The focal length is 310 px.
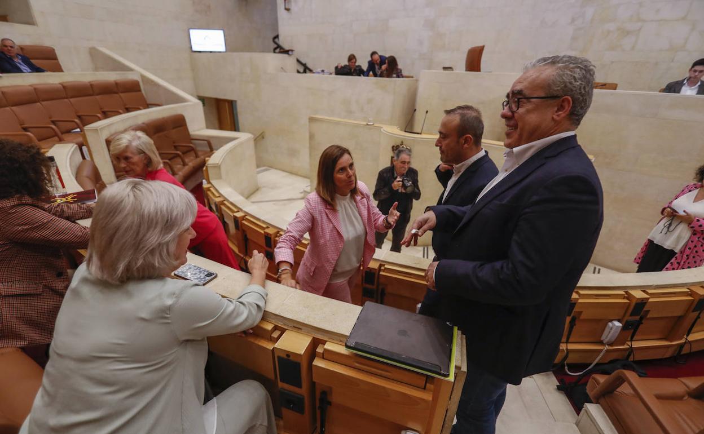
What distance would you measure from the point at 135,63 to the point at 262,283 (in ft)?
31.0

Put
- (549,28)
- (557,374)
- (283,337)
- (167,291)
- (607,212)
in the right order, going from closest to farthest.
1. (167,291)
2. (283,337)
3. (557,374)
4. (607,212)
5. (549,28)

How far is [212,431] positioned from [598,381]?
205cm

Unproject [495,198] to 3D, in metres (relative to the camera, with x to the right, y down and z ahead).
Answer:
(0.48, -0.06, 1.02)

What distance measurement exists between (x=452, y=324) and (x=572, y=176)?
0.64m

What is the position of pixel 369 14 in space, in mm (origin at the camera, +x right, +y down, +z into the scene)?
(457, -5384, 8109)

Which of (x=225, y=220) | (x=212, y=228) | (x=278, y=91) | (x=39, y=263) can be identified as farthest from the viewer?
(x=278, y=91)

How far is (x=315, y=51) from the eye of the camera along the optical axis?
9.38m

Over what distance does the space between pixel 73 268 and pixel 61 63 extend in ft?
23.9

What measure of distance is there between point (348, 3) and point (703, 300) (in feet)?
30.5

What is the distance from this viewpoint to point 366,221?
1.85m

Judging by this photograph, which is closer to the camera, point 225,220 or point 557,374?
point 557,374

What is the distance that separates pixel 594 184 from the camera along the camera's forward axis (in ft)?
2.73

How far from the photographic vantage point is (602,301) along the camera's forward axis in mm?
1907

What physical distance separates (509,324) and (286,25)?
1111cm

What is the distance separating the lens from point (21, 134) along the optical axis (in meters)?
3.70

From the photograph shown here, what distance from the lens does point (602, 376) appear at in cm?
180

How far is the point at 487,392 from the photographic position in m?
1.28

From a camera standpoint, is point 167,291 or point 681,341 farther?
point 681,341

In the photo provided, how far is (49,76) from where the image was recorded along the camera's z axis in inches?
212

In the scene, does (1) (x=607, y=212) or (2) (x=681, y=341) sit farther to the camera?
(1) (x=607, y=212)

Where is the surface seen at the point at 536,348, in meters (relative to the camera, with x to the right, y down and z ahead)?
(0.66, 0.47, 1.09)

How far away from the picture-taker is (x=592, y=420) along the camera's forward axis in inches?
66.0
